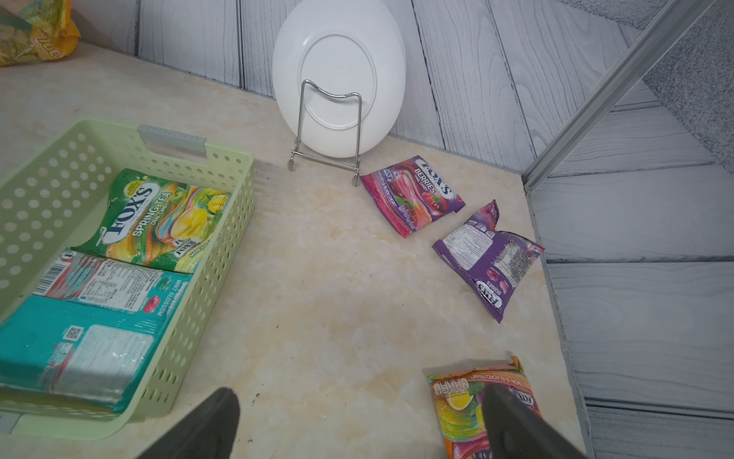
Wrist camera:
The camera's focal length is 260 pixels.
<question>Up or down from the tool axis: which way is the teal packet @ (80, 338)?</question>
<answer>Down.</answer>
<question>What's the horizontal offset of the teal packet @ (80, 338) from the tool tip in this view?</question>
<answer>Left: 27 centimeters.</answer>
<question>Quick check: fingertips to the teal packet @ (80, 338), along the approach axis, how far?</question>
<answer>11 centimeters.</answer>
